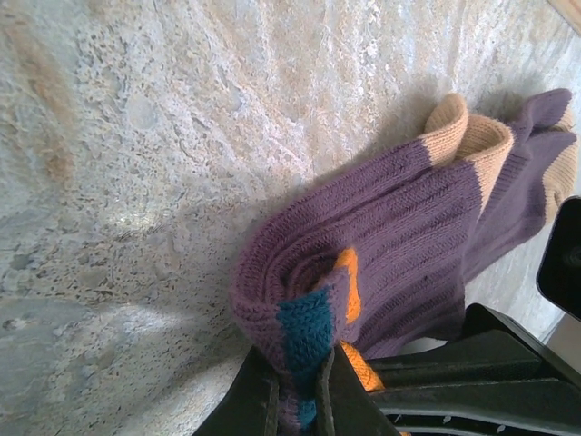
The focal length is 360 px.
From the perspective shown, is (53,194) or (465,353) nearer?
(53,194)

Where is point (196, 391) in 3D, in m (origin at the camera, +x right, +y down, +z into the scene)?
(-0.024, 0.045, 0.093)

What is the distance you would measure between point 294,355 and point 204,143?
5.0 centimetres

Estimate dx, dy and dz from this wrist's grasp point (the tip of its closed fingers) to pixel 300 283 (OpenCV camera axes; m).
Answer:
(0.002, -0.016, 0.001)

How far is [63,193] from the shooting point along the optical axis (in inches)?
2.45

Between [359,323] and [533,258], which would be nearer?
[359,323]

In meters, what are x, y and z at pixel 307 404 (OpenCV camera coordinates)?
(0.004, 0.042, 0.080)

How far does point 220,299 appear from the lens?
91 millimetres

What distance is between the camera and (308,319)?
0.076 metres

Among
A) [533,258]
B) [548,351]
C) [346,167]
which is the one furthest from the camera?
[533,258]

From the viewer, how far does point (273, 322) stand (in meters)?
0.075

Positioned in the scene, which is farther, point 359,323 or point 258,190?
point 359,323

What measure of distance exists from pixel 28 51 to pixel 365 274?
0.100 meters

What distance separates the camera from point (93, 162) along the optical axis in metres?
0.064

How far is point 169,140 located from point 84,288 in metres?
0.033

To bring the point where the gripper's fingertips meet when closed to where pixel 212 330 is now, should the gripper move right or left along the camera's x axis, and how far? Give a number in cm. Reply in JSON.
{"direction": "left", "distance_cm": 2.1}

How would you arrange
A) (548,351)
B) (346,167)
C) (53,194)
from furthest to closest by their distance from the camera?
(548,351), (346,167), (53,194)

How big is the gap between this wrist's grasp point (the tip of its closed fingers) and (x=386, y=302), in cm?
4.7

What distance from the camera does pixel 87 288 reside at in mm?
69

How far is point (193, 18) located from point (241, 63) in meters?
0.013

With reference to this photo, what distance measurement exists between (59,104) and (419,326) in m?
0.139

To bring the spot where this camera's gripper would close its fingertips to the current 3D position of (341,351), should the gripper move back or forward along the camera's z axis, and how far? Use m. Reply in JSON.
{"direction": "back", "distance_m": 0.020}

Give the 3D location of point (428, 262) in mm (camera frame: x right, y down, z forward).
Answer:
(51, 15, 129)

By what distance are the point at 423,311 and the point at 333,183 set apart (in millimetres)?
71

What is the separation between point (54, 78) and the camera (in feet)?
0.189

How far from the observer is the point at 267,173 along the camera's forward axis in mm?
91

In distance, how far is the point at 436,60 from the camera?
12.8cm
